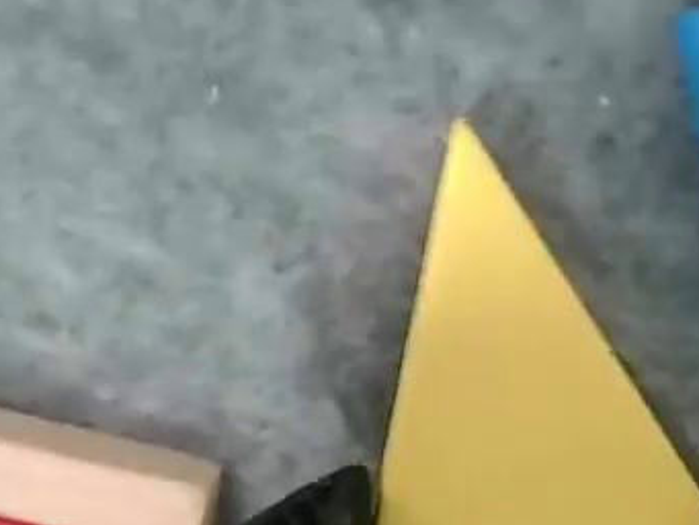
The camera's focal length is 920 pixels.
**I need the actual distance from the surface at (107, 152) to the surface at (222, 187), not the on-screen one.**
15 mm.

**Length of the straight line joining the surface at (167, 306) and the surface at (269, 218)?
a. 70 mm b. 44 mm c. 18 mm d. 28 mm**
c

**Please report the distance between the lens and the surface at (519, 437).
a. 54 mm b. 113 mm**
b

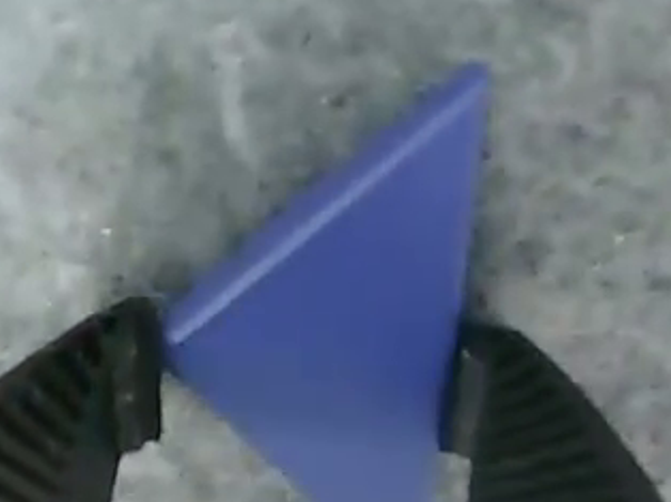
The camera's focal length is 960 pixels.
**I need the actual distance from the surface at (366, 35) to the surface at (266, 385), not the on-screen one.
a. 181 mm b. 42 mm c. 112 mm d. 69 mm**
b

**Length of the straight line joining the surface at (360, 304) and the surface at (383, 374)?**
10 mm.

**Please report the distance between the lens and the surface at (7, 52).
a. 105 mm b. 350 mm c. 191 mm d. 57 mm**
a

